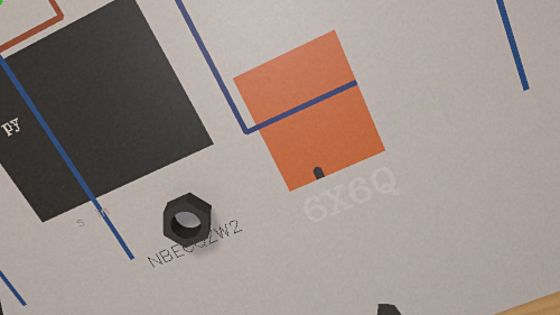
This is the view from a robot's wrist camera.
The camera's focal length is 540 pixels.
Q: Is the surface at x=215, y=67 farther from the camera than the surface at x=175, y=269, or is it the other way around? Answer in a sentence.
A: It would be the surface at x=175, y=269.
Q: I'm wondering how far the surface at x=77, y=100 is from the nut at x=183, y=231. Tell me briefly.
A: approx 59 millimeters
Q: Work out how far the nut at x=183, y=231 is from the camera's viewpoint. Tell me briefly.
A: Looks like 195 millimeters.
